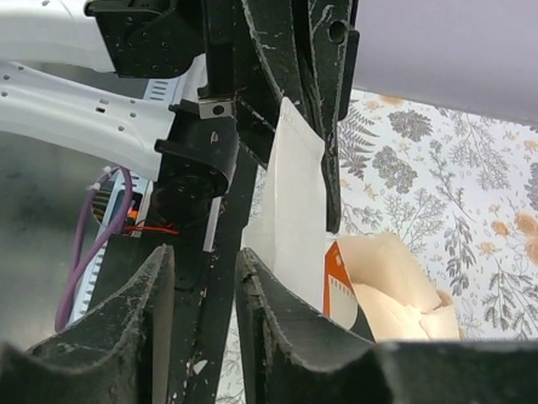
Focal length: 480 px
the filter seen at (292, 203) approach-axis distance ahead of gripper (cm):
2.5
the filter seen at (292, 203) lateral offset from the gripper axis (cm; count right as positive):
3.2
